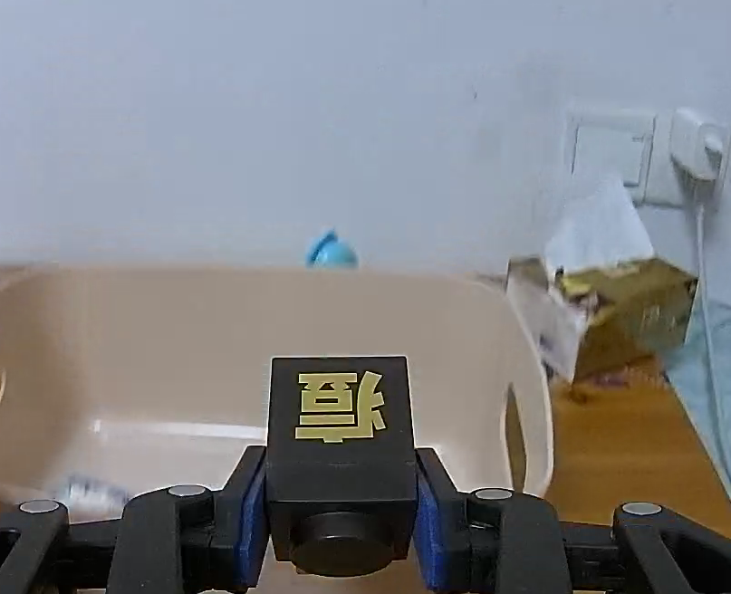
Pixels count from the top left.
Question: Which is nearest the camera out of the spot at column 509, row 172 and the spot at column 64, row 435?
1. the spot at column 64, row 435 2. the spot at column 509, row 172
Answer: 1

Question: How far does the spot at column 312, row 33 lie from the point of view of this shot?
1. 0.580 m 2. 0.275 m
Answer: 1

Question: Check whether the spot at column 112, row 483 lies at a greater depth than the spot at column 653, row 71.
1. Yes 2. No
Answer: 2

Question: How far does the spot at column 666, row 295 lie from the point of view of this shot?
1. 0.496 m 2. 0.308 m
Answer: 1

